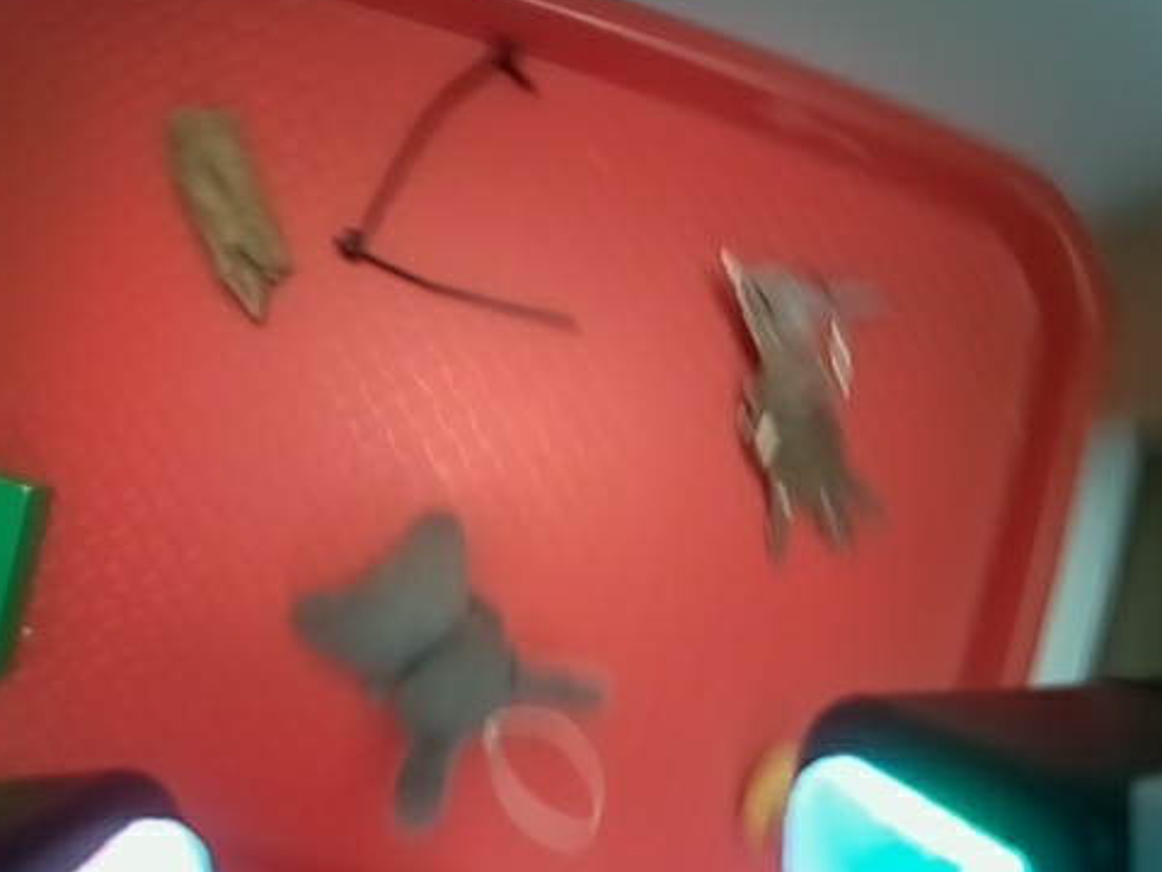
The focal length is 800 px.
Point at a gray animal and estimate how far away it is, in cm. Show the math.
Location: (787, 422)
Opposite edges: (769, 271), (819, 527)
Apparent size = √((819 − 769)² + (527 − 271)²) = 261 px
True size ≈ 8.7 cm
Depth = focal length × true size / apparent size = 800 × 8.7 / 261 = 26.7 cm
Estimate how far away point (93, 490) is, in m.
0.24
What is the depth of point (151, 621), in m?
0.24
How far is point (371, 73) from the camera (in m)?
0.24
